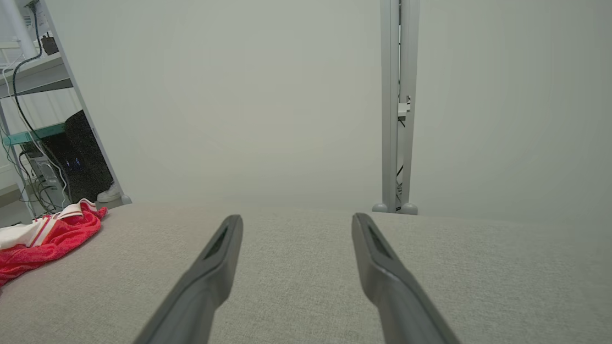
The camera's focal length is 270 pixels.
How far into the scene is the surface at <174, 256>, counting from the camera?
approx. 35.0cm
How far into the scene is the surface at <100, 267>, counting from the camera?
approx. 34.3cm
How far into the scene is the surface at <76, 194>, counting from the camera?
approx. 161.4cm
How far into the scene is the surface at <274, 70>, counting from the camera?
approx. 68.0cm
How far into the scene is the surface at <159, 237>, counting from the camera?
approx. 41.2cm
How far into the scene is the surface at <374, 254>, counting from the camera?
approx. 8.3cm
